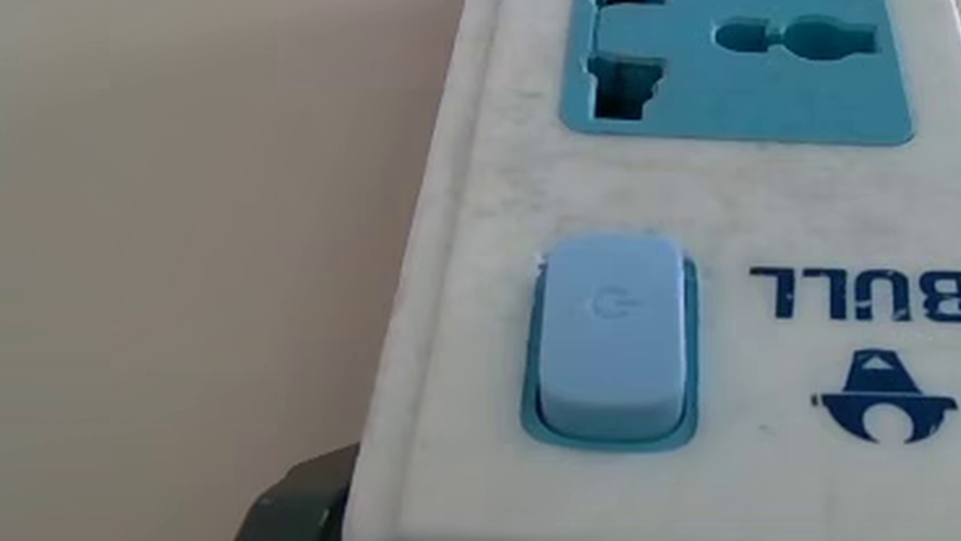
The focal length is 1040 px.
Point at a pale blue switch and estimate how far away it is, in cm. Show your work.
Location: (612, 346)
Edge pixels: (539, 338), (685, 338)
Span in pixels = 685 - 539 = 146 px
True span ≈ 1.1 cm
Depth = focal length * true span / span in pixels = 1040 * 1.1 / 146 = 7.8 cm
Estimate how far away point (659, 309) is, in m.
0.080
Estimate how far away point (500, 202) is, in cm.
9.2
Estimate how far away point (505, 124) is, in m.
0.099
